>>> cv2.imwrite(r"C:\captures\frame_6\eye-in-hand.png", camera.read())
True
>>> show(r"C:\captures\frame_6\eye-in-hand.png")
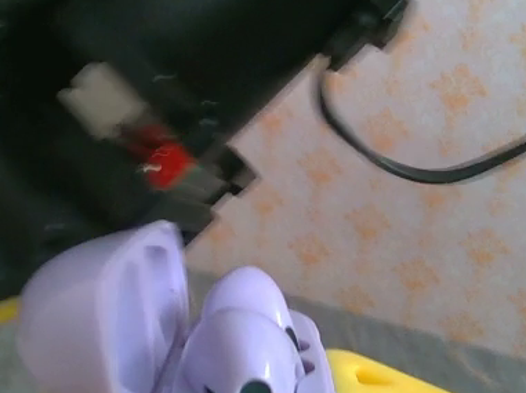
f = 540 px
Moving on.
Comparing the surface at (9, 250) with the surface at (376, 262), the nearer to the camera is the surface at (9, 250).
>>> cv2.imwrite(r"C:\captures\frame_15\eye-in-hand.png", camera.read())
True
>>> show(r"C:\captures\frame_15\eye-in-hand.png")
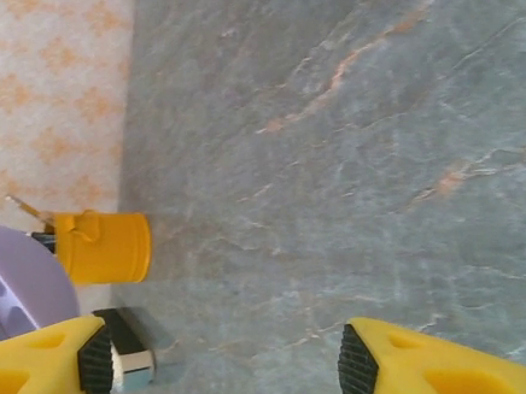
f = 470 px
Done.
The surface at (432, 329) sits 10.5 inches from the camera.
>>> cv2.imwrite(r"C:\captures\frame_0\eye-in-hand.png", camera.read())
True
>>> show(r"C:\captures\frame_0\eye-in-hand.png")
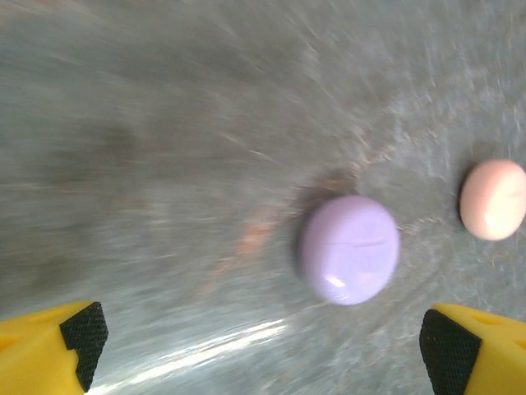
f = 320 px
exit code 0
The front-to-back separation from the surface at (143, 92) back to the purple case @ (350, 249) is 1.0 inches.
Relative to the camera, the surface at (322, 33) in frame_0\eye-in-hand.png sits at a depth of 5.5 inches.
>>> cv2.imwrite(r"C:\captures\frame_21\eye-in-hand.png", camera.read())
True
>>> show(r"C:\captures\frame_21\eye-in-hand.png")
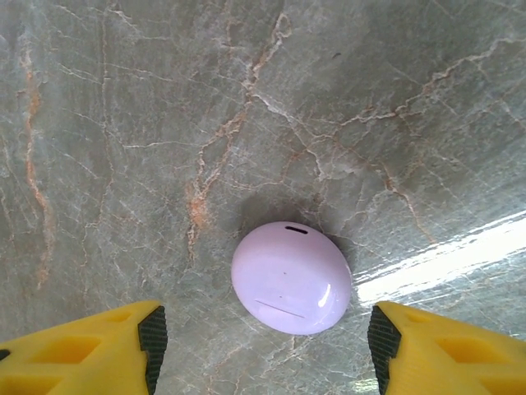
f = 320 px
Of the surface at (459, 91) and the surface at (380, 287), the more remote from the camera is the surface at (380, 287).
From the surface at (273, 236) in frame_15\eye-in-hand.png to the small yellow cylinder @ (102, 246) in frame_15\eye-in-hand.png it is 10.4 inches.
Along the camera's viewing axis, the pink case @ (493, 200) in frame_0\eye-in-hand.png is 7.2 inches out.
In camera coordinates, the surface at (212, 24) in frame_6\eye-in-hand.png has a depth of 3.6 inches.
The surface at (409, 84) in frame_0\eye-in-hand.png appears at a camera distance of 6.6 inches.
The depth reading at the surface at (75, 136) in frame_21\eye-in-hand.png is 6.2 inches.
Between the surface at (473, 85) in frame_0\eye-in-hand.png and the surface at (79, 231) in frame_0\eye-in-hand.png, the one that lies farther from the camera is the surface at (473, 85) in frame_0\eye-in-hand.png.
